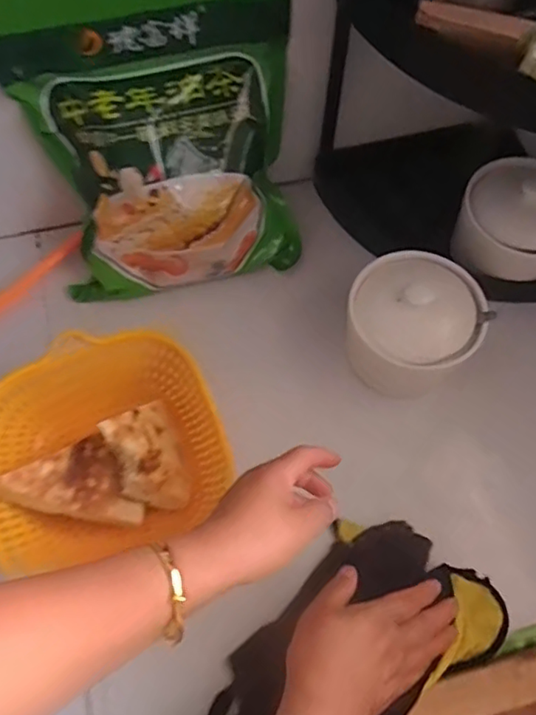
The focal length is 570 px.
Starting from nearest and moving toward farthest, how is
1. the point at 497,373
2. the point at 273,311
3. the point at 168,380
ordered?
the point at 168,380 < the point at 273,311 < the point at 497,373

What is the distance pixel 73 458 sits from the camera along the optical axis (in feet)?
1.667

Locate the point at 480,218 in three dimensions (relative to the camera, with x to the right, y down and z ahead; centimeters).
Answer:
(21.8, -14.3, 58.8)

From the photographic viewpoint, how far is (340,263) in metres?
0.653

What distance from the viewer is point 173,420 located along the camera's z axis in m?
0.548

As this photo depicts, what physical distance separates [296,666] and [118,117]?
0.471 metres

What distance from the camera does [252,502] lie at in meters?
0.377

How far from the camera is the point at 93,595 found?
30.8 cm

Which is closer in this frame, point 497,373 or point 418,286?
point 418,286

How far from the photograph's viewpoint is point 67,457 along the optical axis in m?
0.507

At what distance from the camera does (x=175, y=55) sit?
521 mm

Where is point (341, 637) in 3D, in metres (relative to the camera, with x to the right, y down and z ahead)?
(0.052, 0.198, 0.405)

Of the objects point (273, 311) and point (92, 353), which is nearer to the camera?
point (92, 353)

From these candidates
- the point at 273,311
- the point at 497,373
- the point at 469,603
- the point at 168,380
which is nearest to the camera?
the point at 469,603

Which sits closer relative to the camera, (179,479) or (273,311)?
(179,479)

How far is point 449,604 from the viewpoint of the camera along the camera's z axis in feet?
1.541

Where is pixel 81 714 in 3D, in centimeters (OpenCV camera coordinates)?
(-15.1, 29.0, 46.4)

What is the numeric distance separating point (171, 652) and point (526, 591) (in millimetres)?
508

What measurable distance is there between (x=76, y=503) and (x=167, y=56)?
40.6cm

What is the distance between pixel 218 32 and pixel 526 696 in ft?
2.013

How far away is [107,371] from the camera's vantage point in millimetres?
555

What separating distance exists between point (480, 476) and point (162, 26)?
680 mm

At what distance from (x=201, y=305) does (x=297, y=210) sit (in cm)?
15.1
